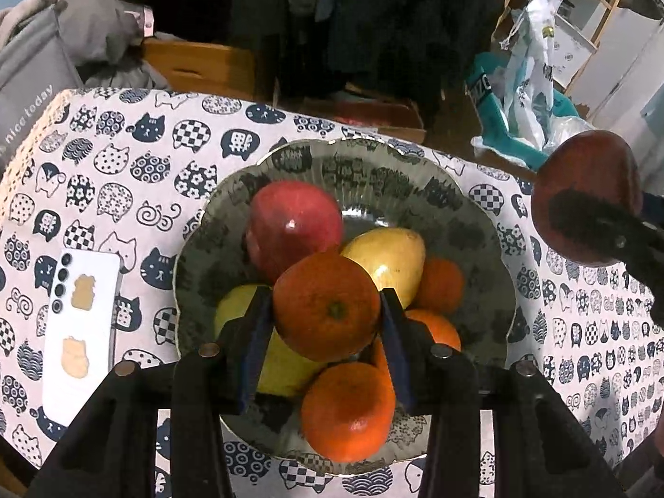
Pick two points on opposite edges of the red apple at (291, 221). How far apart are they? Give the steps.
Real size ≈ 6.6 cm
Endpoints: (246, 247), (333, 197)
Size in pixels = √((333 − 246)² + (247 − 197)²) = 100 px
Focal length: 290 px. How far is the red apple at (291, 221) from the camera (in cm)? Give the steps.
Depth = focal length × real size ÷ size in pixels = 290 × 6.6 ÷ 100 = 19.1 cm
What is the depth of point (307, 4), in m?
0.380
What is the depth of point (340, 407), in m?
0.132
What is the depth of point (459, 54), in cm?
43.8
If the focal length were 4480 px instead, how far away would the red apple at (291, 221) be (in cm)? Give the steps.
Depth = focal length × real size ÷ size in pixels = 4480 × 6.6 ÷ 100 = 295.7 cm
